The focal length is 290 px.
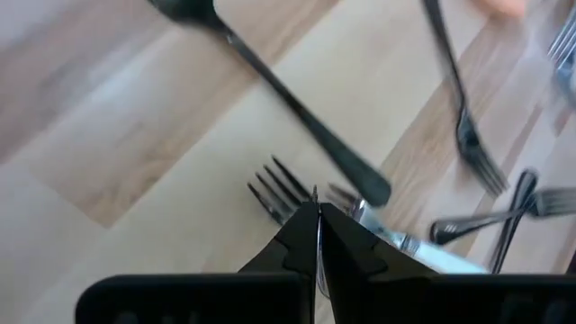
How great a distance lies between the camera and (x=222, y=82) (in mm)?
140

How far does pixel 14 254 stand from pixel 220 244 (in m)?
0.08

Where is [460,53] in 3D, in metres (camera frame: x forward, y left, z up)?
(0.208, -0.122, 0.080)

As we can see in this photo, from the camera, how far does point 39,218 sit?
0.11 m

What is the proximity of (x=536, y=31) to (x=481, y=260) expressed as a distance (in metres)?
0.20

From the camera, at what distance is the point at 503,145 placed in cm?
22.9

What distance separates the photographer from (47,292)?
11.3 cm

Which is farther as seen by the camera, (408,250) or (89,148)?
(408,250)

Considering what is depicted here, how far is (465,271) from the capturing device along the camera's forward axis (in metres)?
0.20

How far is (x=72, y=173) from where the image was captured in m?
0.12

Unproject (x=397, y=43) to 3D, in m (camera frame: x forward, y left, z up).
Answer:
(0.184, -0.068, 0.077)

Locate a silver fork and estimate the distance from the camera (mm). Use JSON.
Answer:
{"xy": [283, 193], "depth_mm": 153}

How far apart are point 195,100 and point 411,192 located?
0.467 ft

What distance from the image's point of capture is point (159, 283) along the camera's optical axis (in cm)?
3.5

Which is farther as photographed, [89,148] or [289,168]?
[289,168]

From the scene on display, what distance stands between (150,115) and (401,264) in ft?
0.38

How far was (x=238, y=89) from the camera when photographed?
143mm

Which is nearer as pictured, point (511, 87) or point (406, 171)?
point (406, 171)
